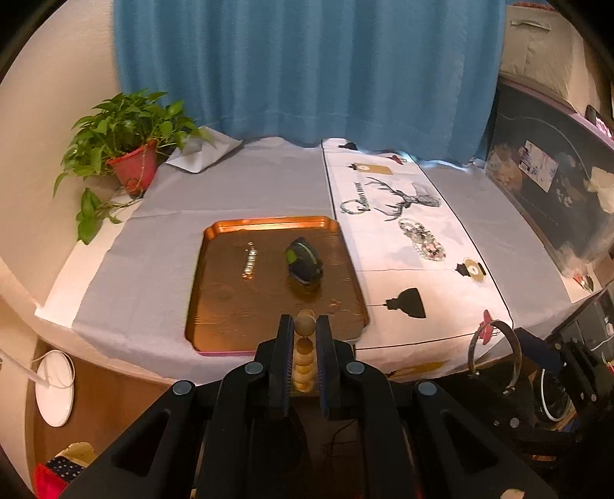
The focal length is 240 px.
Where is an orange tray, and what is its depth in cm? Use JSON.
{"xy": [215, 238], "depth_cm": 42.7}
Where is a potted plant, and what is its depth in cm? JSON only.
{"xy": [131, 165], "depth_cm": 44.8}
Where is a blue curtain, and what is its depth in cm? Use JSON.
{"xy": [307, 77], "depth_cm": 53.2}
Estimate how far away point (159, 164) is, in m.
0.540
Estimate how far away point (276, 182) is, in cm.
56.7
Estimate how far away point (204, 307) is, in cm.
32.9
